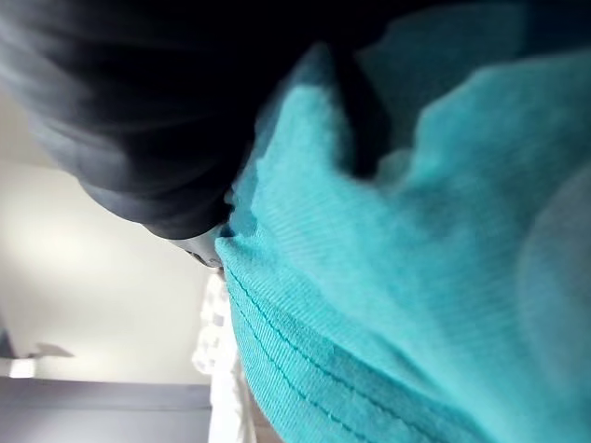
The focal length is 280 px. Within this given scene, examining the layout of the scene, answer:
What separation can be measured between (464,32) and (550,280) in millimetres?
40

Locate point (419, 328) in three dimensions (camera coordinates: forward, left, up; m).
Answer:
(0.042, -0.019, -0.016)

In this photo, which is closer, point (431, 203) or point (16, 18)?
point (431, 203)

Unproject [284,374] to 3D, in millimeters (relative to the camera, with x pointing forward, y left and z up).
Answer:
(59, 2, -33)

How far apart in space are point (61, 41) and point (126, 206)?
36 mm

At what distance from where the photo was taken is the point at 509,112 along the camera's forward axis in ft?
0.143

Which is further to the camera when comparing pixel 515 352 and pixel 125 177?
pixel 125 177

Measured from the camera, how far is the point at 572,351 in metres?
0.033

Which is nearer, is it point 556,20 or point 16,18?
point 556,20

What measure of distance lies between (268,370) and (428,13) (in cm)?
7.7

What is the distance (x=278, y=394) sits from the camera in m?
0.060

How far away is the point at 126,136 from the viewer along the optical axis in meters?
0.054

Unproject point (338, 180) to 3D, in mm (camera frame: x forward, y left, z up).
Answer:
(48, -7, 7)

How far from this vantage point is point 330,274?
0.052 metres

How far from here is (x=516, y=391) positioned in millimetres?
36

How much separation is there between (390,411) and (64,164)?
0.273 ft

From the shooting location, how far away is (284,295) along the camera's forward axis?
2.45 inches

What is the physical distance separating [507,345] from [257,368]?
0.166 ft

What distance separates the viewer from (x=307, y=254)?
54mm

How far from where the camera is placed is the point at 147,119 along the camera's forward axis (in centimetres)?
5.3
